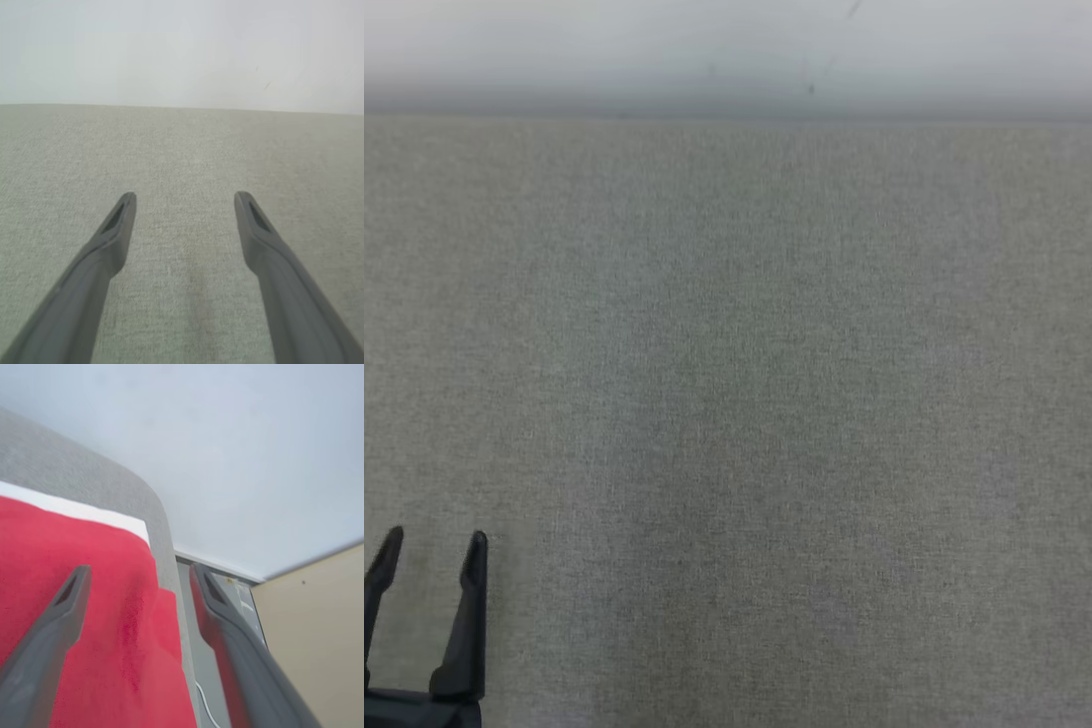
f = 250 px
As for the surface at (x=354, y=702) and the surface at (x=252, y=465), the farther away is the surface at (x=354, y=702).
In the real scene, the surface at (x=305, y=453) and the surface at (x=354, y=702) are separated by 75.6 cm, point to point.
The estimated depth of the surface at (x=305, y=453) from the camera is 55.8 cm.
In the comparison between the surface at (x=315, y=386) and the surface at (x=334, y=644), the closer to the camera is the surface at (x=315, y=386).
